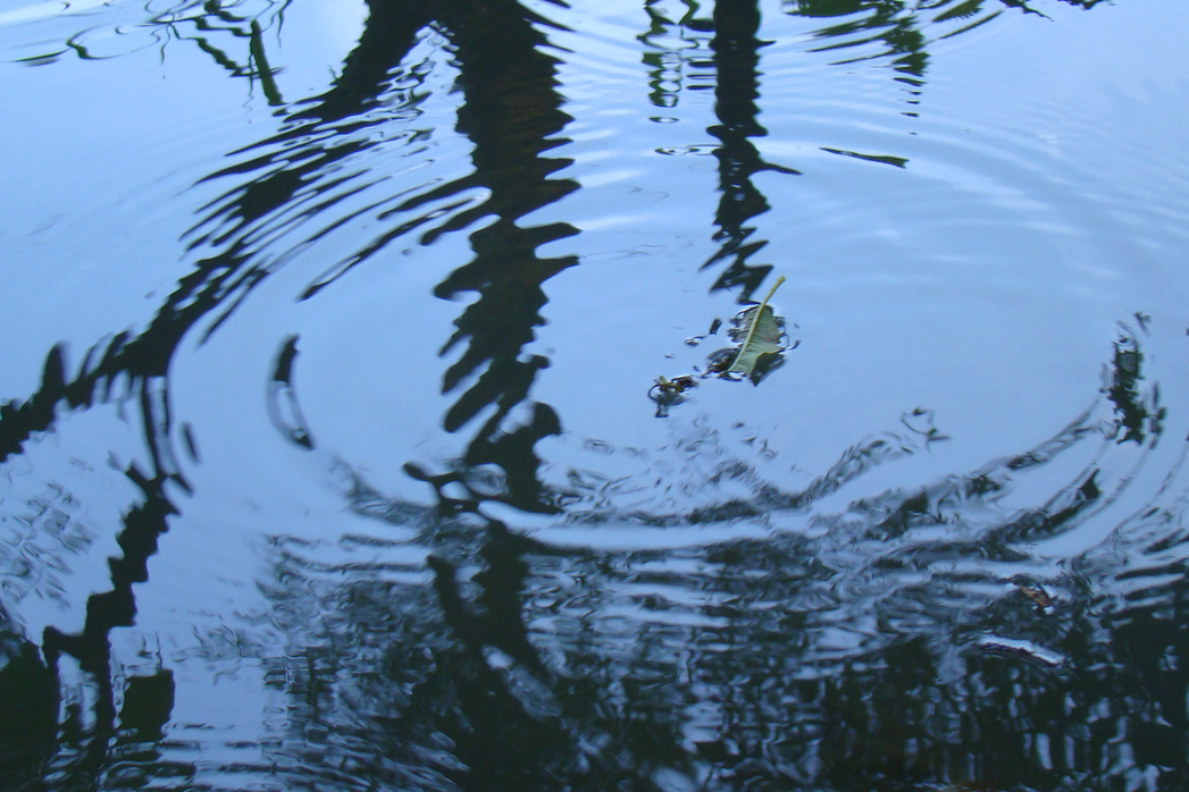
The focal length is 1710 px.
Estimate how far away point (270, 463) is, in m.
1.011
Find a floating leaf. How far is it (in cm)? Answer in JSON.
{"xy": [756, 339], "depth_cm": 107.3}
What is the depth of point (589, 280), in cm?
113.3
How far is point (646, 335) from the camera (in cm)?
109.1
